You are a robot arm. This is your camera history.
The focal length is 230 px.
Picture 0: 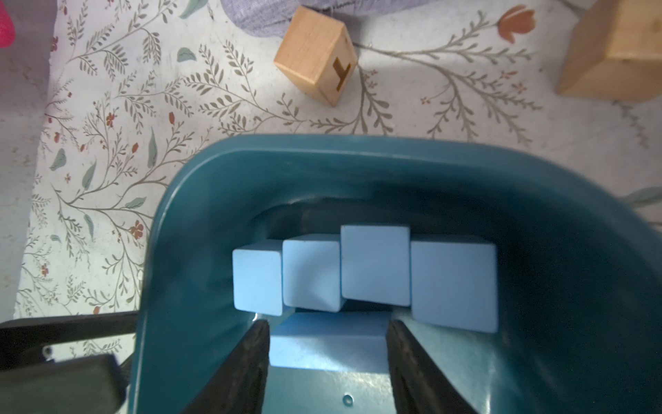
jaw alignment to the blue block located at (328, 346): 0.1 centimetres to the left, 1.3 centimetres down
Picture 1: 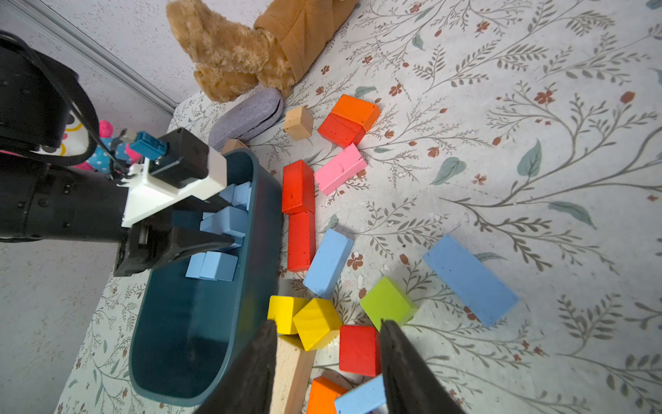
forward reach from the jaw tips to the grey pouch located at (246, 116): 32.4 centimetres
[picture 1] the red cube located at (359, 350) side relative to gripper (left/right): Right
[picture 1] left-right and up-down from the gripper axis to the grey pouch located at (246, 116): 13.4 centimetres to the left, 3.8 centimetres up
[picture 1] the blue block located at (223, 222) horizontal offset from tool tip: 13.9 centimetres to the left
